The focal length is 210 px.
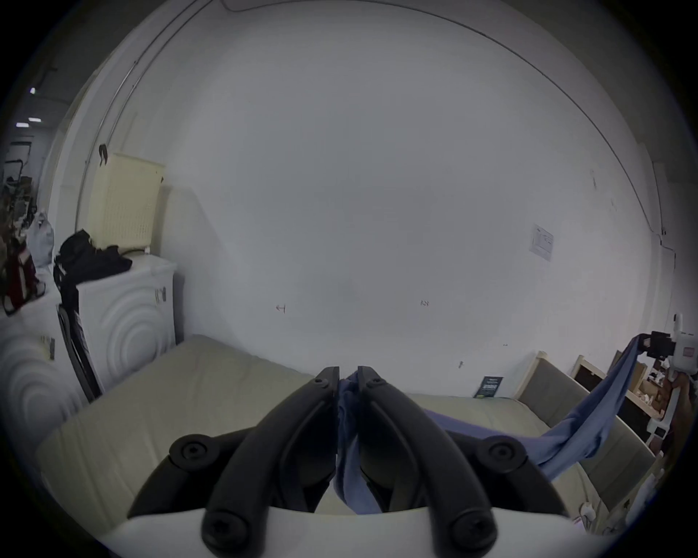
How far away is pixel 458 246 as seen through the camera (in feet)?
2.825

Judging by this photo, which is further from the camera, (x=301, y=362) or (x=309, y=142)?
(x=301, y=362)

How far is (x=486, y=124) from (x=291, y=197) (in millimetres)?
1121

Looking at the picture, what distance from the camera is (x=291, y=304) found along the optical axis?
938mm

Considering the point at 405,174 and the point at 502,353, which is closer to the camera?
the point at 405,174

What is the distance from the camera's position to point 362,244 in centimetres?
88.0

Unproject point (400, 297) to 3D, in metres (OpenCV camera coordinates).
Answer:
(0.229, 0.081, 0.910)

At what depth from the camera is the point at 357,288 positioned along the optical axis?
91.2 centimetres

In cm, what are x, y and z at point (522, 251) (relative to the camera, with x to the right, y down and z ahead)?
(92.6, -15.3, 84.3)

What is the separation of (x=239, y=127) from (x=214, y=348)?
1.151m

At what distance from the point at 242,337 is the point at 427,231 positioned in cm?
106.3

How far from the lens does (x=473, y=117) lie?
73.9 cm

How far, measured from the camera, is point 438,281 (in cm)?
89.1

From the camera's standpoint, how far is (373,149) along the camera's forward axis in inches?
31.79

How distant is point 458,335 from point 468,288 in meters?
0.246

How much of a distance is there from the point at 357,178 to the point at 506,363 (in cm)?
132.8

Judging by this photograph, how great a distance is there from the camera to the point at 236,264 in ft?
3.018

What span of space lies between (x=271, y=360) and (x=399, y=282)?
76.5 cm

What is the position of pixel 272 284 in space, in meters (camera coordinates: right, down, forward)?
(-0.359, 0.021, 0.927)

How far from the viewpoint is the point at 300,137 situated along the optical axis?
2.647ft
